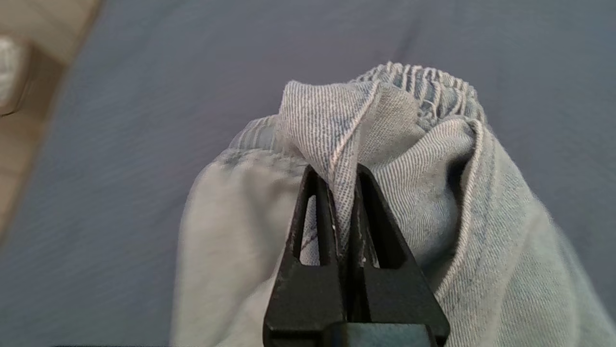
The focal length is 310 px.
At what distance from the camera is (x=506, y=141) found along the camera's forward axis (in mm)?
220

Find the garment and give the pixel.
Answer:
(336, 125)

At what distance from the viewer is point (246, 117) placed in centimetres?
27.3

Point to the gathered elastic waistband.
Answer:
(423,81)

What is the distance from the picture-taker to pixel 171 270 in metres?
0.243

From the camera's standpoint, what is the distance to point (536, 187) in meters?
0.209
